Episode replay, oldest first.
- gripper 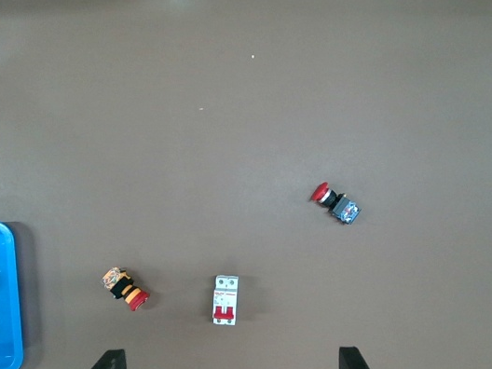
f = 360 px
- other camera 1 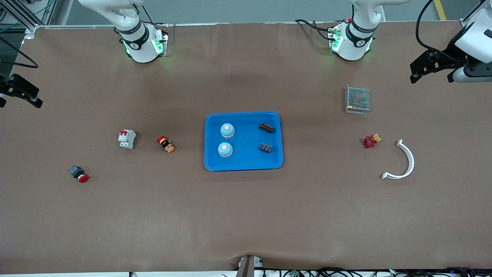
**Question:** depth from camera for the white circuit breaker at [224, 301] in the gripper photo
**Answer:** 56.7 cm

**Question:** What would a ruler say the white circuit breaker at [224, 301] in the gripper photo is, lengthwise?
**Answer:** 7.7 cm

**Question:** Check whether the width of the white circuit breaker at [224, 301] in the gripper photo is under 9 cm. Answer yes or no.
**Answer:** yes

